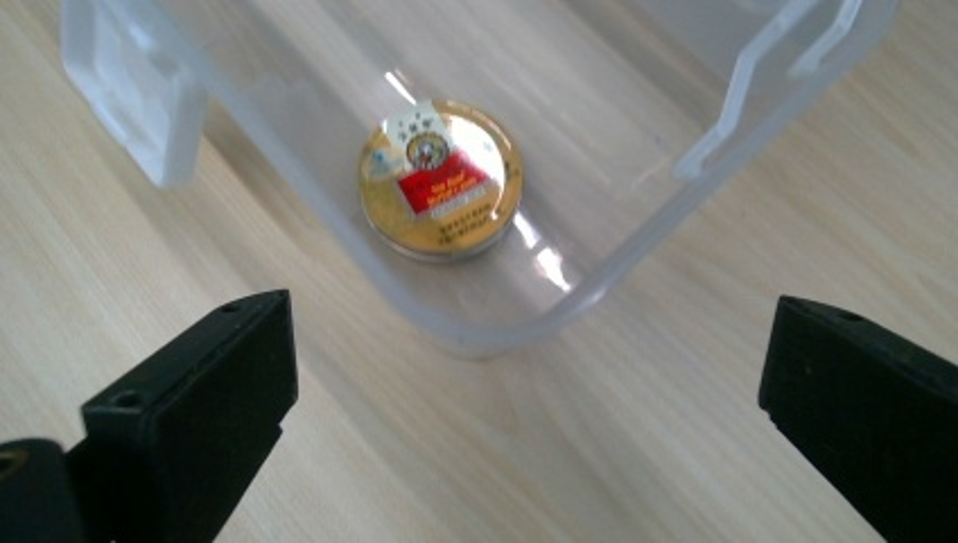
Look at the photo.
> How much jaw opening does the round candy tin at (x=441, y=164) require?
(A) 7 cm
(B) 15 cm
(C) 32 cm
A
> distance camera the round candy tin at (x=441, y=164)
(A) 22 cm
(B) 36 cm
A
